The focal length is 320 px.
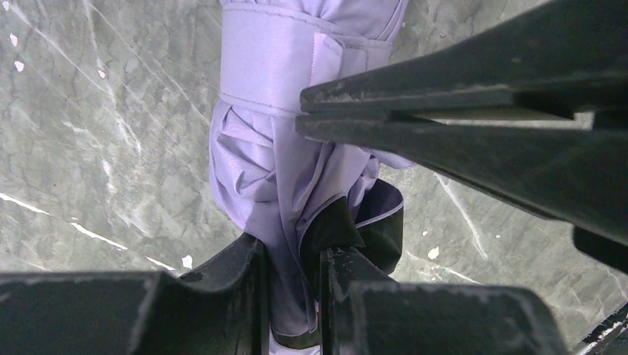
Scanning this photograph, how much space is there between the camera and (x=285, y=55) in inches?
3.47

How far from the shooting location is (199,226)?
174 mm

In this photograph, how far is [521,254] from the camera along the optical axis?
18.9 centimetres

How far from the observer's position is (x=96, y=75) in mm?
144

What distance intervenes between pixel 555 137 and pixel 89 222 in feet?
0.664

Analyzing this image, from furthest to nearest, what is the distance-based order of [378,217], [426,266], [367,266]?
1. [426,266]
2. [378,217]
3. [367,266]

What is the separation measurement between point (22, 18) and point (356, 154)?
153 mm

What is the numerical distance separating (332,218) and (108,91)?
4.80 inches

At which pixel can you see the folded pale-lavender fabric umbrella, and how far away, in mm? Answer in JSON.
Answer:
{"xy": [259, 158], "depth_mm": 95}

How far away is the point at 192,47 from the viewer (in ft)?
0.463

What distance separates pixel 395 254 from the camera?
139 millimetres

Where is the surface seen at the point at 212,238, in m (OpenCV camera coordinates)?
(-0.056, 0.033, 0.178)

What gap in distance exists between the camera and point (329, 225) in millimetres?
104

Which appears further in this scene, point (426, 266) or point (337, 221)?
point (426, 266)

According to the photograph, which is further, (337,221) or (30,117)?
(30,117)

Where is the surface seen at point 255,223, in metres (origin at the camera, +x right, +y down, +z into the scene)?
(-0.018, 0.014, 0.099)

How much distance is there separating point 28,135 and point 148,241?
3.00 inches

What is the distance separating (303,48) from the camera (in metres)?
0.088
